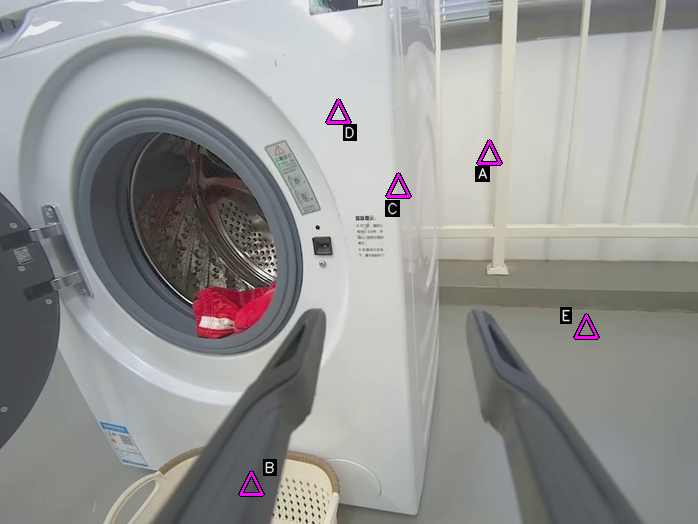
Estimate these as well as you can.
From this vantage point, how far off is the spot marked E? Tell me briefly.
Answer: 1025 millimetres.
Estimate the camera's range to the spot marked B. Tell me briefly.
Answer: 60 millimetres or so.
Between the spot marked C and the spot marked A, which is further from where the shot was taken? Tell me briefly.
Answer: The spot marked A lies farther out.
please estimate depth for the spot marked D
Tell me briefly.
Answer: I'd estimate 359 millimetres.
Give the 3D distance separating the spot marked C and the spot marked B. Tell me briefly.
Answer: approx 339 millimetres
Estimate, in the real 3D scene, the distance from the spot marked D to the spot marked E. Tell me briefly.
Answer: Approximately 1058 millimetres.
